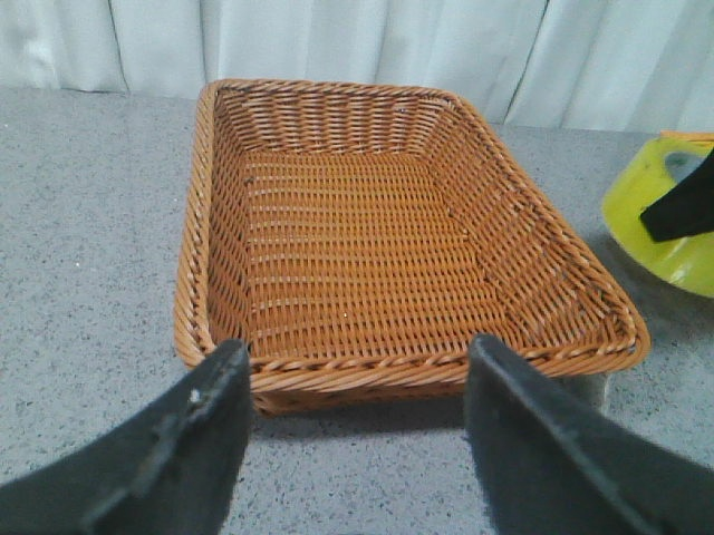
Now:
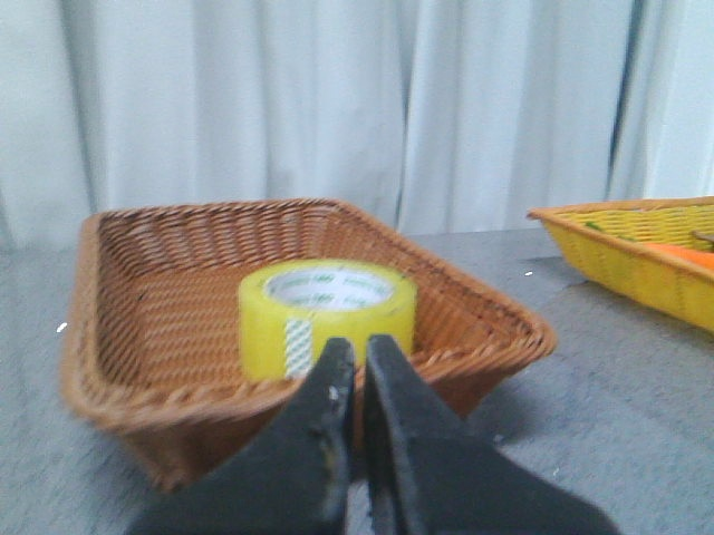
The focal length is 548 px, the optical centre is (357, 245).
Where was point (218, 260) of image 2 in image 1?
[323, 143]
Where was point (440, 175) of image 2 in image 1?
[571, 63]
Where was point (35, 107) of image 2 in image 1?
out of view
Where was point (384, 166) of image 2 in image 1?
[511, 48]
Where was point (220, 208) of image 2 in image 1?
[333, 90]
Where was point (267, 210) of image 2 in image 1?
[380, 96]
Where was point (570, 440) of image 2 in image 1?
[630, 421]
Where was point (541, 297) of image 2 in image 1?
hidden
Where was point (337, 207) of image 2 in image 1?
[453, 104]
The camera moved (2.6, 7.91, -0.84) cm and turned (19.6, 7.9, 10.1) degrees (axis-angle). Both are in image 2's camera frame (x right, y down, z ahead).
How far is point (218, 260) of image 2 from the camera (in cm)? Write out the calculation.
Same point in image 1: (323, 143)
Lens distortion: small
With the camera's turn undone = (323, 143) rotated by (-19.6, -7.9, -10.1) degrees = (245, 346)
Shift in y = 346 - 260 = 86 px
Pixels from centre = 346 - 245 = 101 px
Depth = (focal length * move down - pixels from centre * move ahead) / shift = (548 * 7.91 - 101 * (-0.84)) / 86 = (4334.68 - (-84.84)) / 86 = 4419.52 / 86 = 51.4 cm
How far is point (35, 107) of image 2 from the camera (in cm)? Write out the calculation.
Same point in image 1: out of view, so can't triangulate
Depth by eye ≈ 51.7 cm
